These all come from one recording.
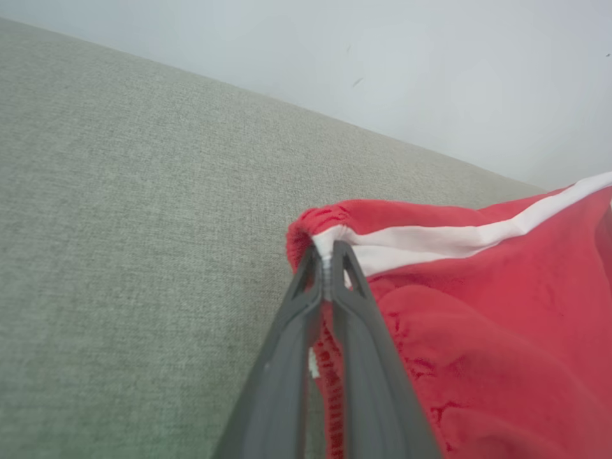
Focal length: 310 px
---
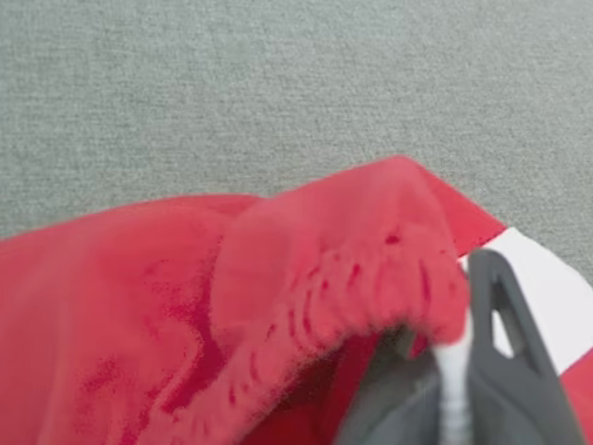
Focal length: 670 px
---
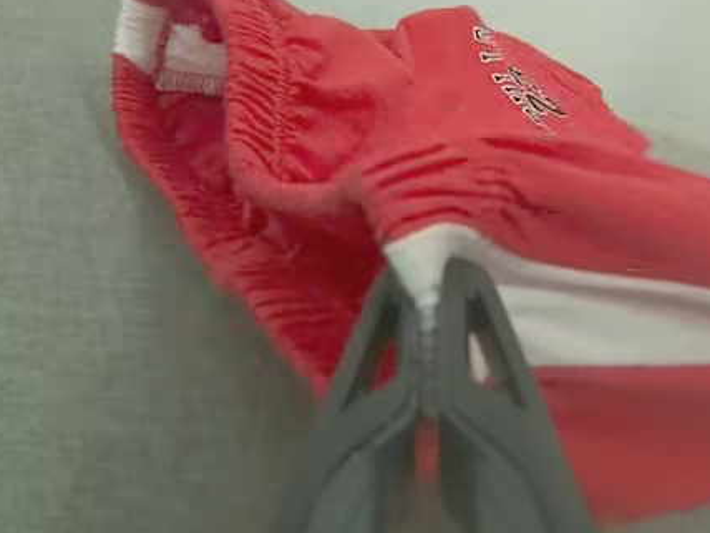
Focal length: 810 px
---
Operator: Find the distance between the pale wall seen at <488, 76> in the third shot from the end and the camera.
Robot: The z-distance from the camera to the pale wall seen at <488, 76> in the third shot from the end is 47.4 cm.
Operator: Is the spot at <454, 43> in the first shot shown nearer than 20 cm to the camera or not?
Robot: no
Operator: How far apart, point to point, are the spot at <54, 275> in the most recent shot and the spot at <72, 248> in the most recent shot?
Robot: The vector from the spot at <54, 275> in the most recent shot to the spot at <72, 248> in the most recent shot has a length of 1.1 cm.
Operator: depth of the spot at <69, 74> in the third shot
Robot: The spot at <69, 74> in the third shot is at a depth of 25.3 cm.
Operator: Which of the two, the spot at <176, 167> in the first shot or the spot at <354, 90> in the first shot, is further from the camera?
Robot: Of the two, the spot at <176, 167> in the first shot and the spot at <354, 90> in the first shot, the farther is the spot at <354, 90> in the first shot.
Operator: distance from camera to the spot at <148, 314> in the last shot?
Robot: The photo places the spot at <148, 314> in the last shot at a depth of 19.3 cm.
